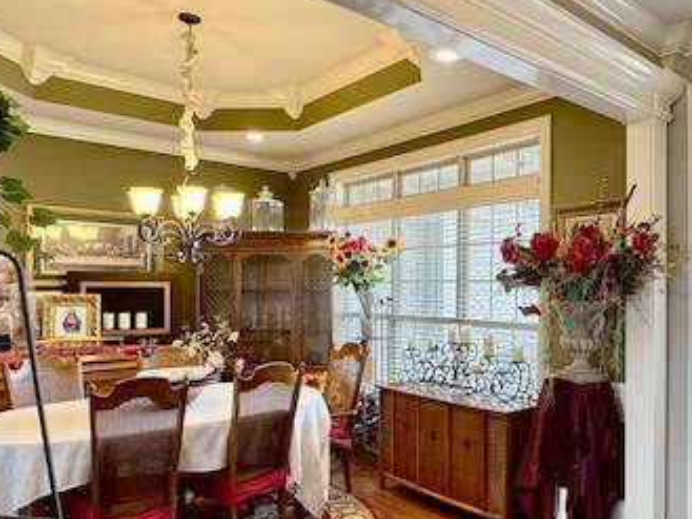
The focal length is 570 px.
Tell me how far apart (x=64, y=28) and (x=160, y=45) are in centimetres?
53

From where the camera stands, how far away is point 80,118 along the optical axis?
16.3 feet

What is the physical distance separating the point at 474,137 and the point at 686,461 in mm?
2569

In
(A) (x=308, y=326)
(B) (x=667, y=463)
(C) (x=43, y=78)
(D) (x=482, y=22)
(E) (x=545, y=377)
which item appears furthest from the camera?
(A) (x=308, y=326)

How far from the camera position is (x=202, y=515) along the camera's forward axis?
369cm

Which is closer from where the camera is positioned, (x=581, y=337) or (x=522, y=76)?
(x=522, y=76)

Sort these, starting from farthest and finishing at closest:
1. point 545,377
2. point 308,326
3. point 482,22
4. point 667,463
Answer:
1. point 308,326
2. point 545,377
3. point 667,463
4. point 482,22

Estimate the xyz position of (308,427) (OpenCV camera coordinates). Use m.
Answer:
(-0.20, 1.02, 3.43)

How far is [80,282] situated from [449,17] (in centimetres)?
405

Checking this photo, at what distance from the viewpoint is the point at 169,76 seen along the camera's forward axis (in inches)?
182

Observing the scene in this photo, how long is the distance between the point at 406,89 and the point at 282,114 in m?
1.46

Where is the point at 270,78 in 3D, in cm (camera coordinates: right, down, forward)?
(-52, -135, 455)

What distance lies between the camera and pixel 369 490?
3.98 m

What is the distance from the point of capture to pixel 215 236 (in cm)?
365

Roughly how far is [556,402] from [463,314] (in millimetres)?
1336

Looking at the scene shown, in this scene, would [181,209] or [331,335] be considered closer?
[181,209]

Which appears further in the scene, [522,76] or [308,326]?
[308,326]

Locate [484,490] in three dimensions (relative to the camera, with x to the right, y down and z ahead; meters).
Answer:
(0.83, 1.38, 3.19)

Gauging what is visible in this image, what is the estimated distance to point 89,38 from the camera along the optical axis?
3999 mm

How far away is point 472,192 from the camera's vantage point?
13.6 ft

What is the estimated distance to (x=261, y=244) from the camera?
535 centimetres

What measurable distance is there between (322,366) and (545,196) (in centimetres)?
271

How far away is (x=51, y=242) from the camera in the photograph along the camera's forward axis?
4.99m
